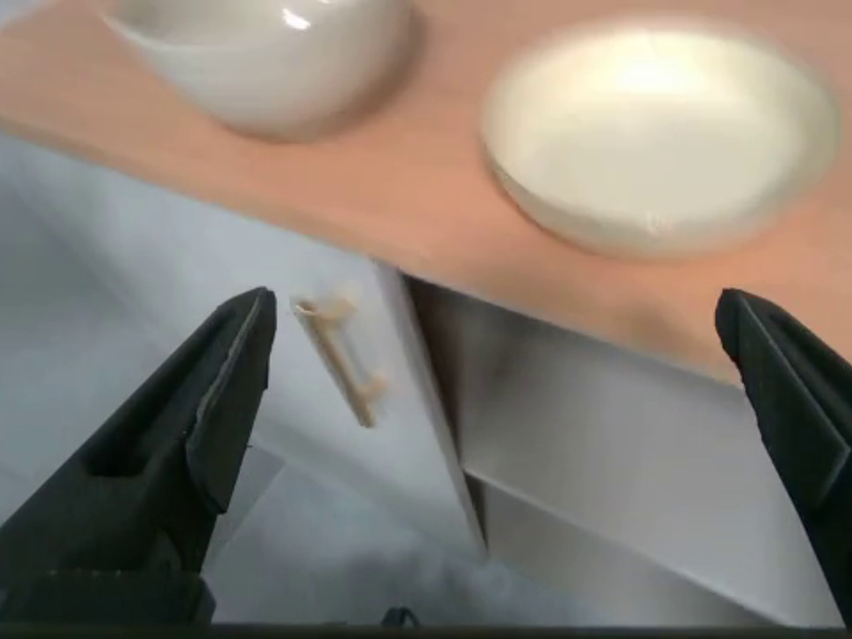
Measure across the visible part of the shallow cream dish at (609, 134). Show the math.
Physical size ≈ 14.4 cm
Opposite edges: (482, 119), (829, 162)
Apparent size = sqrt((829 - 482)^2 + (162 - 119)^2) = 350 px
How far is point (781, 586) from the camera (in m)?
0.464
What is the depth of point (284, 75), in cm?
26.4
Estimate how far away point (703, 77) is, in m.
0.283
